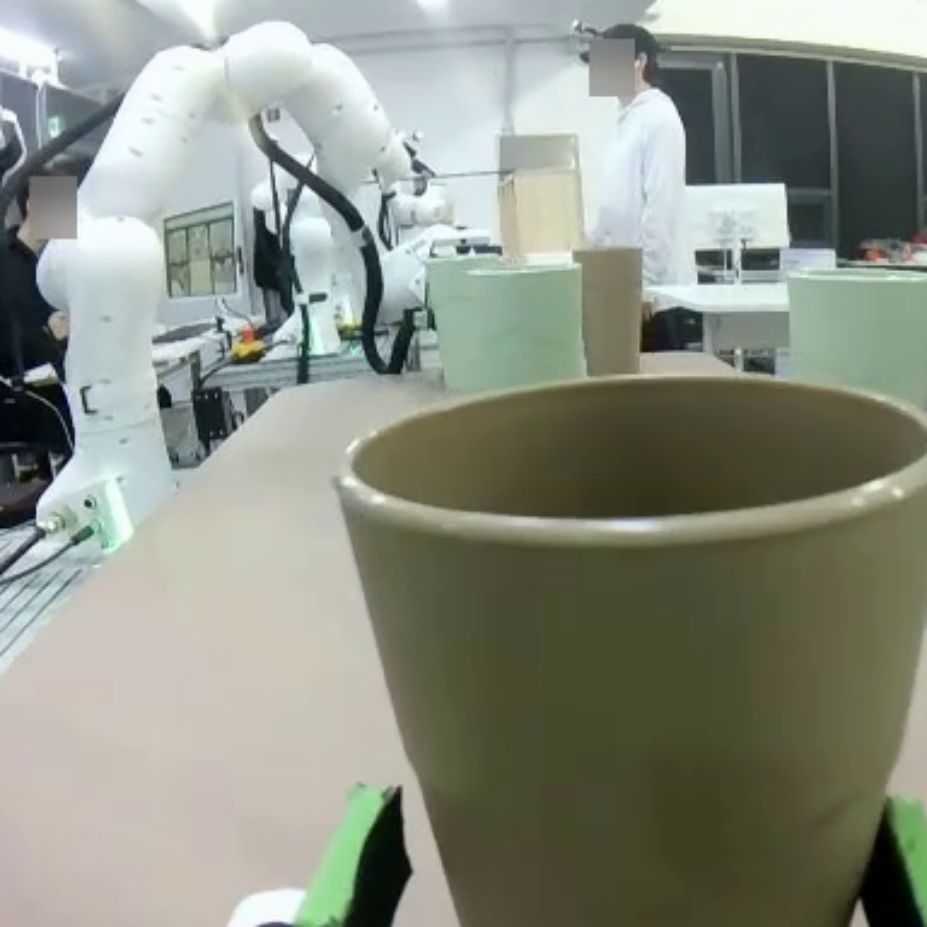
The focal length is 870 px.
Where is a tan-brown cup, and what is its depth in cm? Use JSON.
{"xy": [650, 587], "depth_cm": 7.7}
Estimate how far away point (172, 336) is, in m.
2.82
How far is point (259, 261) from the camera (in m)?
3.19
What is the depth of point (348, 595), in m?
0.47
